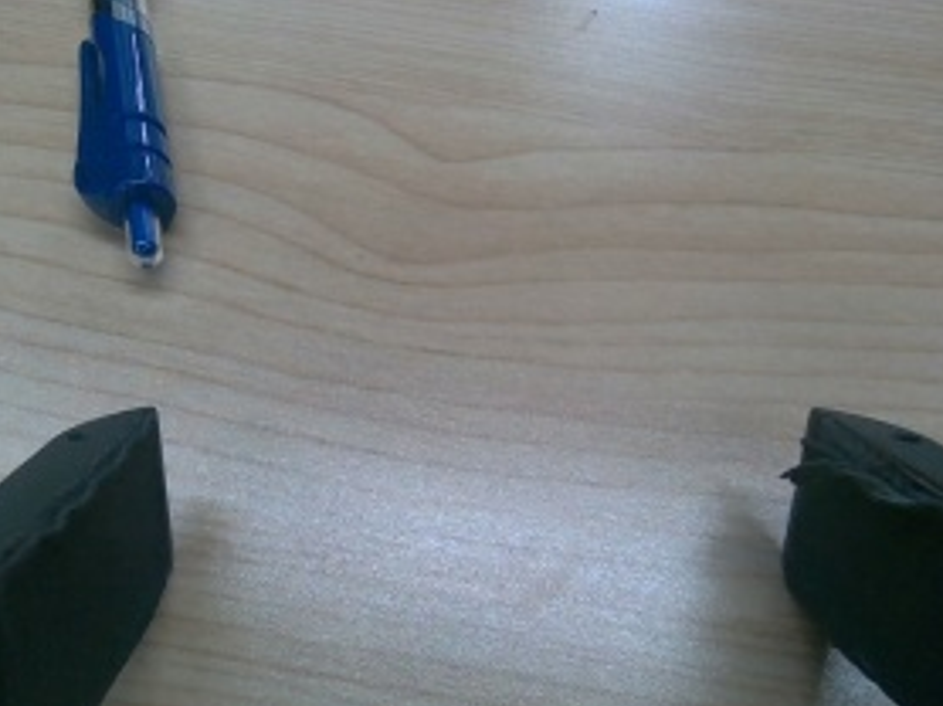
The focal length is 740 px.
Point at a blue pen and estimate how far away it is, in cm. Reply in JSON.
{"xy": [120, 161], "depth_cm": 12.4}
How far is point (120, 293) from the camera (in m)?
0.123
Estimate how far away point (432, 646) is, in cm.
9.7
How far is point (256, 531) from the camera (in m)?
0.105
